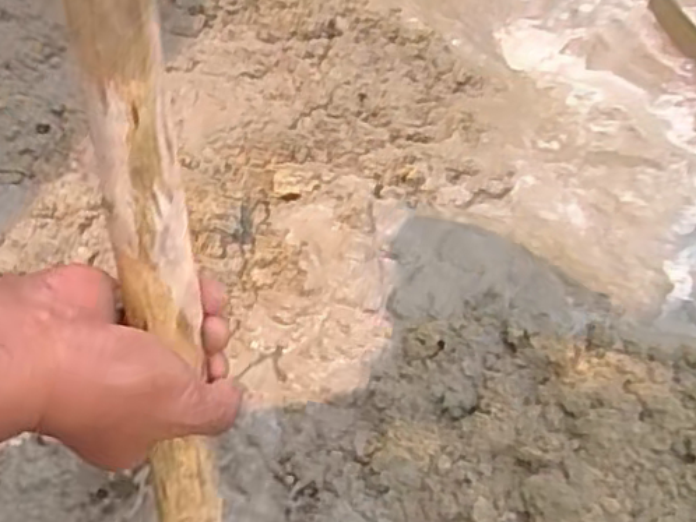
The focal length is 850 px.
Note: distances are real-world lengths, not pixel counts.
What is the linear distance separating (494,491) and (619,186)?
47.7cm

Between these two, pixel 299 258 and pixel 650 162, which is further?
pixel 650 162

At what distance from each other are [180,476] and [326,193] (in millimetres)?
614

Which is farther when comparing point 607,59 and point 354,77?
point 607,59

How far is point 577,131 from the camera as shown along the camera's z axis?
1.15 meters

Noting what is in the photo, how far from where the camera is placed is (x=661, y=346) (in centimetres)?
91.8

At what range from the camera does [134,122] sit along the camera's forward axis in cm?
33.6

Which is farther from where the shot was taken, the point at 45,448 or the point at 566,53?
the point at 566,53

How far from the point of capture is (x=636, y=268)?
995 mm

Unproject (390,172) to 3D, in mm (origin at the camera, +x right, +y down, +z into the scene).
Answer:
(52, -107, 1033)

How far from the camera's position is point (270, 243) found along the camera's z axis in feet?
3.18

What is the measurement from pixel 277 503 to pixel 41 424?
0.42m

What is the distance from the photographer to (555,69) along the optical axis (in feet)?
4.08

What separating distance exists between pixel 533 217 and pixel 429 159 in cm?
14.3

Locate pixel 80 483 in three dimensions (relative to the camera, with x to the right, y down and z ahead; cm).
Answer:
(-26.4, 22.0, 82.0)

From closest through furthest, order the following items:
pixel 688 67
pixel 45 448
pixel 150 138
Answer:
1. pixel 150 138
2. pixel 45 448
3. pixel 688 67

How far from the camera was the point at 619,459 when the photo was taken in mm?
814

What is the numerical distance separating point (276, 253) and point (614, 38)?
2.156 ft

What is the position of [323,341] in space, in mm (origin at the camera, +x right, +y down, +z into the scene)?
(-26, 85, 889)

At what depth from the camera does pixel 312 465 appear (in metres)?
0.79

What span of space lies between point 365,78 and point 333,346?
1.347ft

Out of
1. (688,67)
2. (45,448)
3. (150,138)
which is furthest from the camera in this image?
(688,67)

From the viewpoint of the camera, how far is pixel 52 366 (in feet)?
1.07
